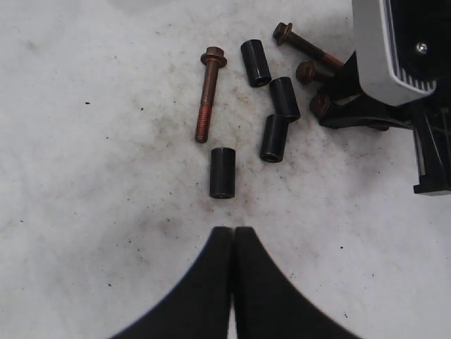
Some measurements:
depth at the loose bolt (inches): 10.1
the lone sleeve breadth (inches): 0.7
physical length of the lone sleeve (inches): 1.4
